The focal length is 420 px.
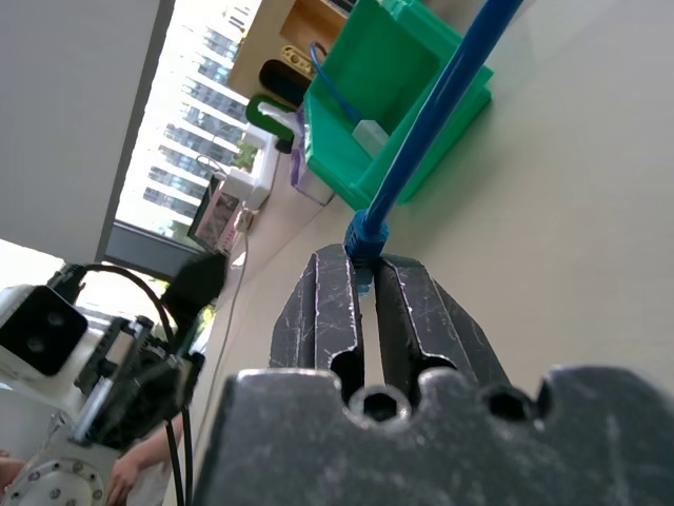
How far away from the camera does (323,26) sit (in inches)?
20.73

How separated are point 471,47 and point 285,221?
0.538 metres

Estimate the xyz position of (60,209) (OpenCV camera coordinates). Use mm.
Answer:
(-815, -134, 1236)

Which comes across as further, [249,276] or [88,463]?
[249,276]

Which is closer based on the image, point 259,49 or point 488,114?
point 488,114

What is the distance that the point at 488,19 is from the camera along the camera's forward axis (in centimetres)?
6.9

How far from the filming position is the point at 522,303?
19.9cm

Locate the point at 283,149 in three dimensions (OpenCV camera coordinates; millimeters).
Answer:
(-79, -171, 678)

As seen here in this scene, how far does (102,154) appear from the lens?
3.812ft

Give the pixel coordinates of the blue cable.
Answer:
(431, 117)

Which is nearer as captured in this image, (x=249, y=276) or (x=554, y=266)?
(x=554, y=266)

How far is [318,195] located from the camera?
47.1 cm

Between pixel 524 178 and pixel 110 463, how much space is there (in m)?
0.323

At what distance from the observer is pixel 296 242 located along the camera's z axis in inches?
20.71

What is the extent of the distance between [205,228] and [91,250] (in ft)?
2.099

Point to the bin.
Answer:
(405, 78)

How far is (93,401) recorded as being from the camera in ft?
0.844

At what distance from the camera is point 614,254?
0.542 ft

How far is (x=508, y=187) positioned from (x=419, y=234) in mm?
77
